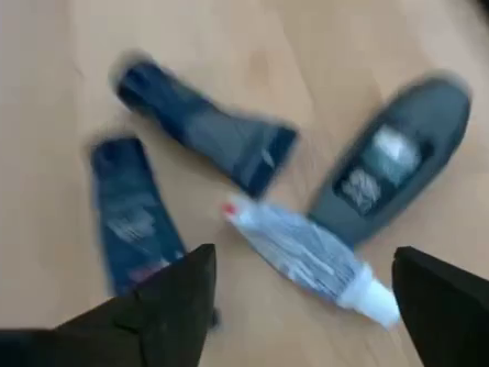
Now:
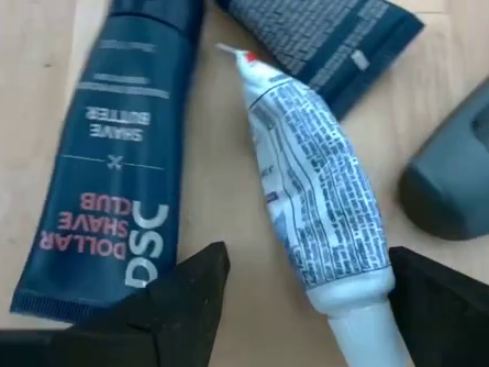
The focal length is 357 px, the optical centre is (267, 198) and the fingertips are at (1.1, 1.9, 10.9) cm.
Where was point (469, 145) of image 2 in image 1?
[335, 200]
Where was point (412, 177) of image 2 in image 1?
[310, 220]
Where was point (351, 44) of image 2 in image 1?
[260, 150]
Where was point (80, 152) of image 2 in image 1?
[119, 250]
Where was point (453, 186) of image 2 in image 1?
[330, 220]
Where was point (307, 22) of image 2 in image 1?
[234, 146]
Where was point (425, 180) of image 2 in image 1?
[317, 221]
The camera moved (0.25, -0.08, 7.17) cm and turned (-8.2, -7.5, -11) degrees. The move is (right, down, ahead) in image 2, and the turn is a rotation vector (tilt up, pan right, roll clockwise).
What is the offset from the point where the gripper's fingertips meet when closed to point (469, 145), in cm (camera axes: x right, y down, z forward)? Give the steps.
Same point in image 1: (335, 200)
Lens distortion: small
Corrected for the turn = (335, 200) rotated by (8.2, 7.5, 11) degrees = (389, 166)
Shift in x = 389 - 469 = -80 px
Pixels from centre = 389 - 267 = 122 px
Depth = (focal length * move right - pixels from centre * move ahead) / shift = (357 * 0.25 - 122 * 7.17) / (-80) = (89.25 - 874.74) / (-80) = -785.49 / (-80) = 9.8 cm
Right of the camera = (x - centre x) * depth / focal length = (469 - 267) * 9.8 / 357 = 5.5 cm
Down from the camera = (y - centre y) * depth / focal length = (145 - 198) * 9.8 / 357 = -1.5 cm
From the fingertips = (right, down, depth) - fingertips = (5.5, -1.5, 9.8) - (1.1, 1.9, 10.9) = (4.4, -3.4, -1.1) cm
If I closed now, would that point be between the fingertips? no
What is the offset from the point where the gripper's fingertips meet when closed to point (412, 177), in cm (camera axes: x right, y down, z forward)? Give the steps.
Same point in image 1: (310, 220)
Lens distortion: small
Corrected for the turn = (310, 220) rotated by (8.2, 7.5, 11) degrees = (358, 182)
Shift in x = 358 - 412 = -54 px
Pixels from centre = 358 - 267 = 91 px
Depth = (focal length * move right - pixels from centre * move ahead) / shift = (357 * 0.25 - 91 * 7.17) / (-54) = (89.25 - 652.47) / (-54) = -563.22 / (-54) = 10.4 cm
Right of the camera = (x - centre x) * depth / focal length = (412 - 267) * 10.4 / 357 = 4.2 cm
Down from the camera = (y - centre y) * depth / focal length = (177 - 198) * 10.4 / 357 = -0.6 cm
From the fingertips = (right, down, depth) - fingertips = (4.2, -0.6, 10.4) - (1.1, 1.9, 10.9) = (3.1, -2.5, -0.5) cm
If I closed now, would that point be between the fingertips? no
